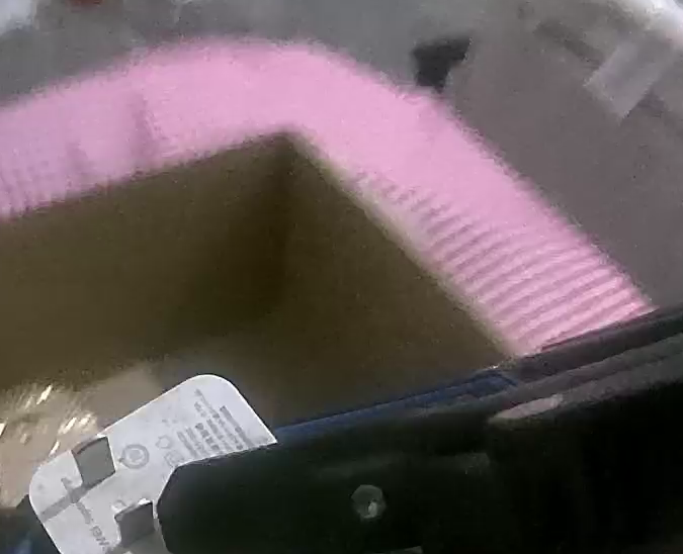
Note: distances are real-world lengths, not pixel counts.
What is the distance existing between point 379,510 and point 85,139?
40.3 centimetres

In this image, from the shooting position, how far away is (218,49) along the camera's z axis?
21.57 inches

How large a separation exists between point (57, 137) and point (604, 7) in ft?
1.548

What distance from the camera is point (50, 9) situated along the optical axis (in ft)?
4.997

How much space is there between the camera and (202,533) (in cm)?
9.7

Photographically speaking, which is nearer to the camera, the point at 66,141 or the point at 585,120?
the point at 66,141

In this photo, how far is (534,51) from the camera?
709 millimetres

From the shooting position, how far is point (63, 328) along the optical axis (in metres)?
0.299

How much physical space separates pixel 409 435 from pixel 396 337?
0.689ft

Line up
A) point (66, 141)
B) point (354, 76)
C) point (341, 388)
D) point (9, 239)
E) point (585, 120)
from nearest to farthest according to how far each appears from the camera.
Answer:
point (9, 239) → point (341, 388) → point (66, 141) → point (354, 76) → point (585, 120)

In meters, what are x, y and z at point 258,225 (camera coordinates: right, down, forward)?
(-0.035, -0.022, 0.327)

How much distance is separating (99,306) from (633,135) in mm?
522

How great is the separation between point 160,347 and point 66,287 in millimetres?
68

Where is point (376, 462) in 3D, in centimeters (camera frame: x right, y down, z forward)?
(0.4, 2.0, 8.2)

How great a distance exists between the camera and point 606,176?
0.690m

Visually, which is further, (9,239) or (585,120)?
(585,120)

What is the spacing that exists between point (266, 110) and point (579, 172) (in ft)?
1.199

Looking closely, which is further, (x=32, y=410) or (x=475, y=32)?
(x=475, y=32)

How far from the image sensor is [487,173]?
1.577 feet

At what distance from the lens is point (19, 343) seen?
289 mm

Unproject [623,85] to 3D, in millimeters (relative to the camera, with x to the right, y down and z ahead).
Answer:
(256, -170, 629)

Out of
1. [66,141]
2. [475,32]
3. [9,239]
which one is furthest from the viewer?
[475,32]

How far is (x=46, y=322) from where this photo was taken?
29.1 cm
